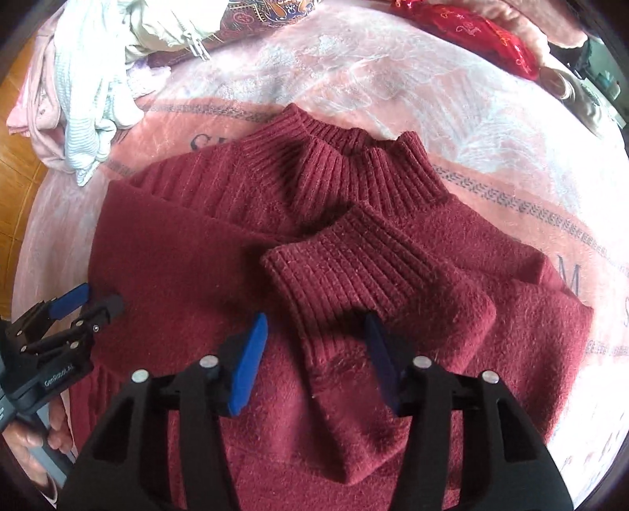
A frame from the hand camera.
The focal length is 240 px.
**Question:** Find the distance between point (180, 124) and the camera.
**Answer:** 21.7 centimetres

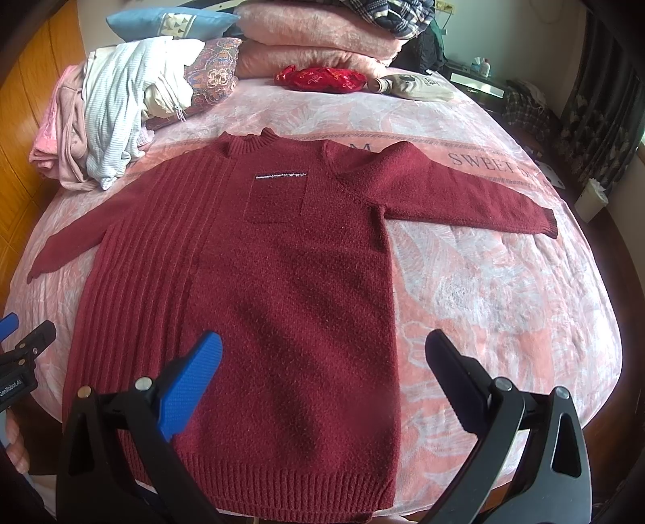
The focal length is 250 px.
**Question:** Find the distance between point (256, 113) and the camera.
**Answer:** 55.2 centimetres

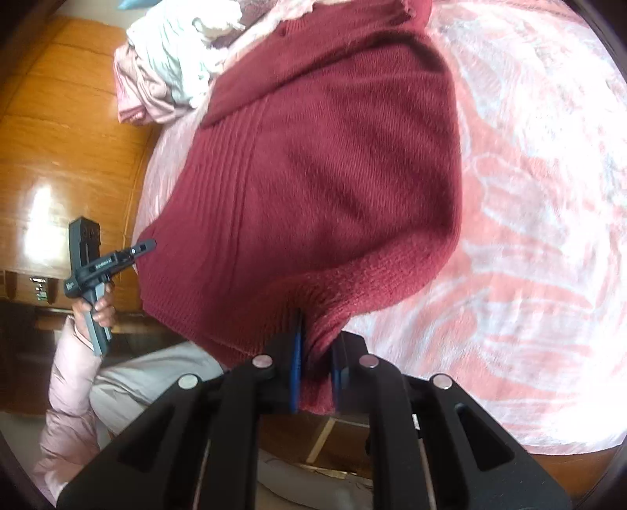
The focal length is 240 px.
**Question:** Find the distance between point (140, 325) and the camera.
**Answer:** 297.0 centimetres

